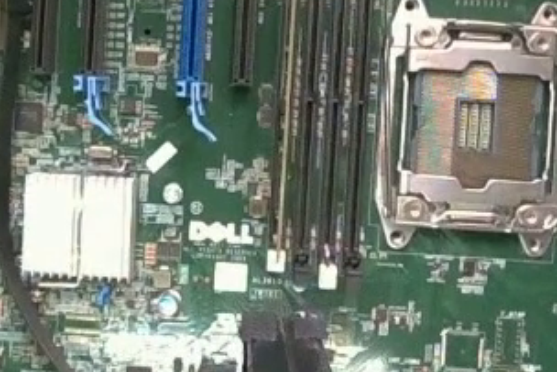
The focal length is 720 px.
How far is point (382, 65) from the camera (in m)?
0.29
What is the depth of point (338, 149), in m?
0.29
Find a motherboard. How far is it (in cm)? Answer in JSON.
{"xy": [325, 90], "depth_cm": 29.5}
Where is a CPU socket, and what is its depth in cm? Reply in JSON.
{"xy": [475, 99], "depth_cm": 29.2}
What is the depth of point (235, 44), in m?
0.29
